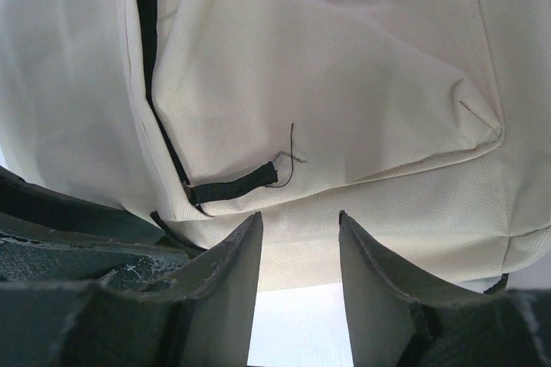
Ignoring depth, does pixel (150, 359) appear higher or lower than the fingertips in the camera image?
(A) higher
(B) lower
B
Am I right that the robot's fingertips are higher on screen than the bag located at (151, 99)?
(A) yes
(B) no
B
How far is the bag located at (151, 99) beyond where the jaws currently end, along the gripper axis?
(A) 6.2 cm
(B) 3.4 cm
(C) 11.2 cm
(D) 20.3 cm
A
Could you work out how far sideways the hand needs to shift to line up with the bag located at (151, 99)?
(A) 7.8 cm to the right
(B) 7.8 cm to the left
B
